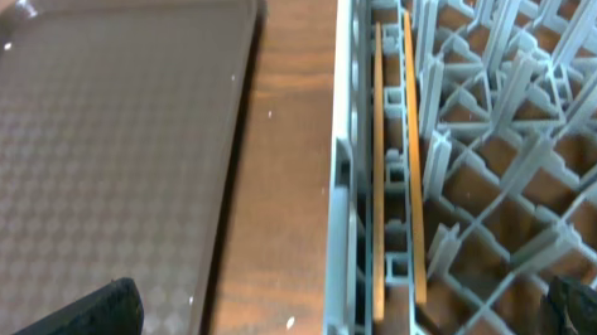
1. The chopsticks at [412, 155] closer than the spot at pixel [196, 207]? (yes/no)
yes
